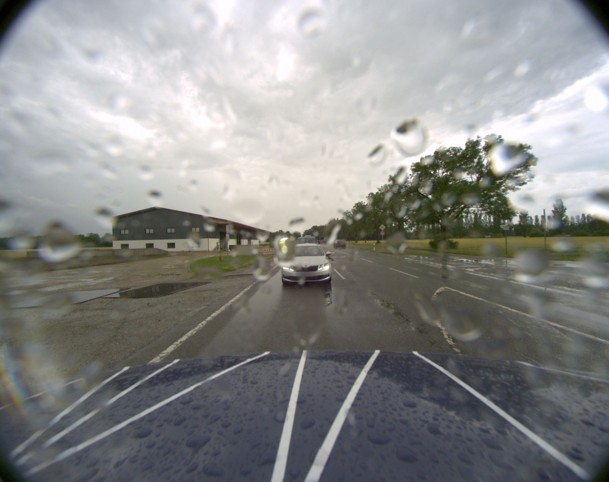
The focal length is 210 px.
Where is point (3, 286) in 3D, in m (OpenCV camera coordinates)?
(-18.11, 2.57, 12.82)

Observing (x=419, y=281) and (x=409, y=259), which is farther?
(x=409, y=259)

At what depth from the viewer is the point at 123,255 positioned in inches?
1398

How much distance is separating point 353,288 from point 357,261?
8753mm

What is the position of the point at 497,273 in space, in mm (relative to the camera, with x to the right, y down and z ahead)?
(9104, 1401, 10150)

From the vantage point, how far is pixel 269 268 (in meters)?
13.0

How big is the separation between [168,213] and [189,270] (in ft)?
135

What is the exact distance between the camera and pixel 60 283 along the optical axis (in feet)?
43.0

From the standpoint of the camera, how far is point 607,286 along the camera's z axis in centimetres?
724

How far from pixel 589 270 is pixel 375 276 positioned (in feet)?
35.5

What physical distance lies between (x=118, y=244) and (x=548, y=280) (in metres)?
67.5

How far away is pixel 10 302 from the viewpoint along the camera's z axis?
8800mm

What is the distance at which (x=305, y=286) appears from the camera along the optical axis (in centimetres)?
744

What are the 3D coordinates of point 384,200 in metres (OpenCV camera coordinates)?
(14.70, -7.95, 39.87)

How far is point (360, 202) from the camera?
56833mm

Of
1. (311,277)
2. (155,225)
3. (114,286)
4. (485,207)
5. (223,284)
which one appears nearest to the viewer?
(311,277)

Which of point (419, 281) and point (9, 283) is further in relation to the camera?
point (9, 283)

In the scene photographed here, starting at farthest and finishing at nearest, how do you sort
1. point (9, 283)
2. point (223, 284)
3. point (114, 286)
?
point (9, 283), point (114, 286), point (223, 284)

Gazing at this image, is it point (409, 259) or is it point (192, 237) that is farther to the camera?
point (192, 237)

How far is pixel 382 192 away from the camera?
41379 mm

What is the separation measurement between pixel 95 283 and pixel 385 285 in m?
16.2

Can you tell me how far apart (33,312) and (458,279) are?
50.5 feet

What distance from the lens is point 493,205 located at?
72.3 ft
